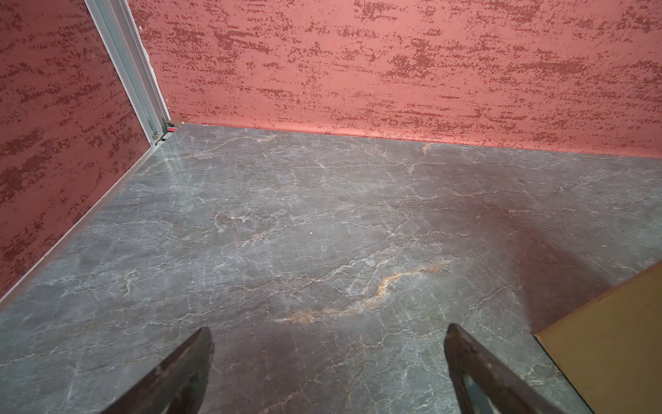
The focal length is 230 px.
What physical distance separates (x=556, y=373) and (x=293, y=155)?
351 mm

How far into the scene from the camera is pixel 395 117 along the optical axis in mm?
430

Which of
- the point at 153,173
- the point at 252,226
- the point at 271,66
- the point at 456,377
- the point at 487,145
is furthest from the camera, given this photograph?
the point at 487,145

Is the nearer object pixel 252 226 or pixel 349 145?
pixel 252 226

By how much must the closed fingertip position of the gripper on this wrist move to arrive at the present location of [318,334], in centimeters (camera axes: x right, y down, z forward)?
(-0.8, 4.5, 9.2)

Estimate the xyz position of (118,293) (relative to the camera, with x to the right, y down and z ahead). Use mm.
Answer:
(-177, 69, 196)

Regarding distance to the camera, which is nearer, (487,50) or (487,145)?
(487,50)

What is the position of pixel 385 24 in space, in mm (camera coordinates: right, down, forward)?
(83, -245, 337)

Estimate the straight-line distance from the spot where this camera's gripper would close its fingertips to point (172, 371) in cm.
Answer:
5.2

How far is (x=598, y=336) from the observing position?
0.157 metres

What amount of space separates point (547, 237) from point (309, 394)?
31.3cm

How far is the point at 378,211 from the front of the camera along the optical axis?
28.9 centimetres

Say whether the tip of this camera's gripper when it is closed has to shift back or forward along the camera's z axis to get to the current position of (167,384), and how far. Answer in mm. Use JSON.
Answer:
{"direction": "back", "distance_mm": 25}

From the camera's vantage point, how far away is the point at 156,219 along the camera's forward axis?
0.831 ft

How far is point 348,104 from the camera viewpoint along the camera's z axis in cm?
41.4

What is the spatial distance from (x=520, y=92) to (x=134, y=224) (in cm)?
59.1

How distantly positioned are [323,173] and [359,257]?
138 mm

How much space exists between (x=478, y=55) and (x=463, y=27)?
5.0cm

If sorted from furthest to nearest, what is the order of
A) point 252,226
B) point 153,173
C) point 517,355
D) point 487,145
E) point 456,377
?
point 487,145
point 153,173
point 252,226
point 517,355
point 456,377

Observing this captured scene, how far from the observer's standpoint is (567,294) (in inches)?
9.00

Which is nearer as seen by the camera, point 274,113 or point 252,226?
point 252,226

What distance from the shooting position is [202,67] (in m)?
0.376

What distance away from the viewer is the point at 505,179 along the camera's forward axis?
14.15 inches

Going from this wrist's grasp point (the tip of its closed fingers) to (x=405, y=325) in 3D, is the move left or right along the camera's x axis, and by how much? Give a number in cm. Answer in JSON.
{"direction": "right", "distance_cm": 6.6}

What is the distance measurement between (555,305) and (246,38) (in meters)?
0.486

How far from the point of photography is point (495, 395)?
0.067m

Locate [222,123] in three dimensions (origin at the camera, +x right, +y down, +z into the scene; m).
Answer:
(-0.200, -0.144, 0.439)
